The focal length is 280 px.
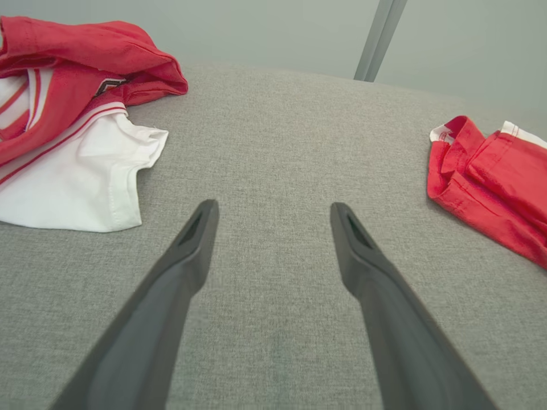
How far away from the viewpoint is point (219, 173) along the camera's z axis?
219 mm

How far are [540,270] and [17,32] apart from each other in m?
0.402

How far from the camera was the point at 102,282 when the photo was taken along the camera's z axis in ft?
0.514

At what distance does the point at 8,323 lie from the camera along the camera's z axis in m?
0.138

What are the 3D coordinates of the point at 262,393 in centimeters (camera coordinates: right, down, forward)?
(-0.5, 9.7, 14.3)

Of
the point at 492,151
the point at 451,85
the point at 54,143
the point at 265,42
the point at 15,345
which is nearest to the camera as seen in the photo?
the point at 15,345

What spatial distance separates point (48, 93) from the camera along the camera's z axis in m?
0.184

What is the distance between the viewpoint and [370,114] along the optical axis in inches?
12.63

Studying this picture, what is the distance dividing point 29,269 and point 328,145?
0.244 meters

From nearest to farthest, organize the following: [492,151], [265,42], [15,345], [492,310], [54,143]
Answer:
[15,345] → [492,310] → [54,143] → [492,151] → [265,42]

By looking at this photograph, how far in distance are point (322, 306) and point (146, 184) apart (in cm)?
14.9

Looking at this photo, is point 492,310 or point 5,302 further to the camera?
point 492,310

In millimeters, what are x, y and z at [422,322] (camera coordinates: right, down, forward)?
(33, 26, 63)

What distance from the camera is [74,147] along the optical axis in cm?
20.8

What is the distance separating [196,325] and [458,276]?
17.7 centimetres

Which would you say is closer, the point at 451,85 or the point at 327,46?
the point at 327,46

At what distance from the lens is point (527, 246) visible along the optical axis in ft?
0.700

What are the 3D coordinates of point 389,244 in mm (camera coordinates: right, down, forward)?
(83, 28, 201)

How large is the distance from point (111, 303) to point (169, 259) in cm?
10.7

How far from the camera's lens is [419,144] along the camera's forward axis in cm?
29.1

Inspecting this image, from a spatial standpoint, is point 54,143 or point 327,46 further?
point 327,46

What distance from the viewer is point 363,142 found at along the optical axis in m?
0.276

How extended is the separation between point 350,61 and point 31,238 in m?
0.711
